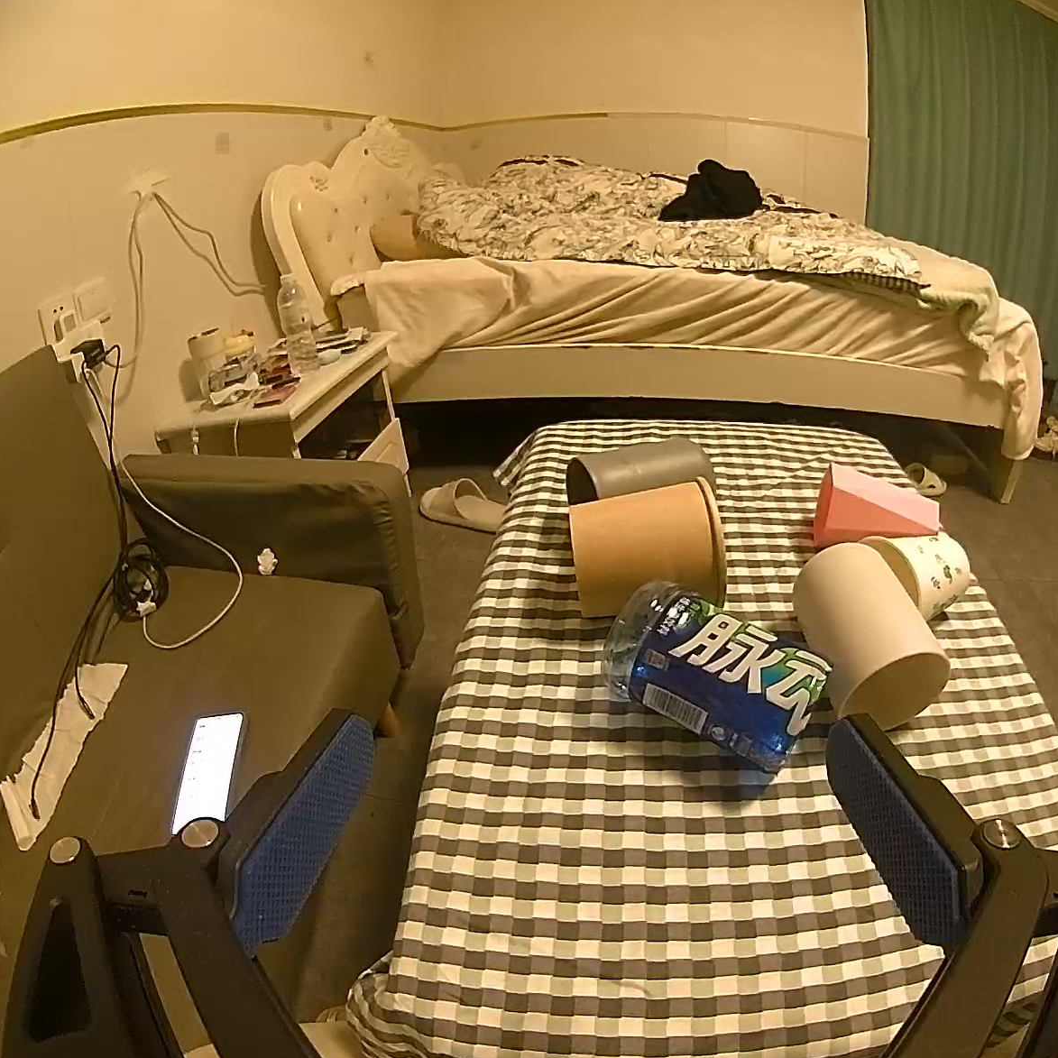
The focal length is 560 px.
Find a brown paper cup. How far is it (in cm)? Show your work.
Location: (666, 533)
Edge pixels: (574, 556), (722, 540)
Apparent span = sqrt((722 - 574)^2 + (556 - 540)^2) = 149 px
Real span: about 8.7 cm
Distance from the camera = focal length * real span / apparent span = 560 * 8.7 / 149 = 32.7 cm
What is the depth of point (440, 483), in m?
1.50
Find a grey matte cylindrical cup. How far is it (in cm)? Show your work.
Location: (651, 464)
Edge pixels: (567, 477), (709, 462)
Apparent span = sqrt((709 - 567)^2 + (477 - 462)^2) = 143 px
Real span: about 11.0 cm
Distance from the camera = focal length * real span / apparent span = 560 * 11.0 / 143 = 43.1 cm
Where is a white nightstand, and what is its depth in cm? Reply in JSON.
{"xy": [355, 387], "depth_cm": 109.0}
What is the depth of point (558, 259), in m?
1.27
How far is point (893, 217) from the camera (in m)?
2.18
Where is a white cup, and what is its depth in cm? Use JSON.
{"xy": [932, 565], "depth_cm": 31.2}
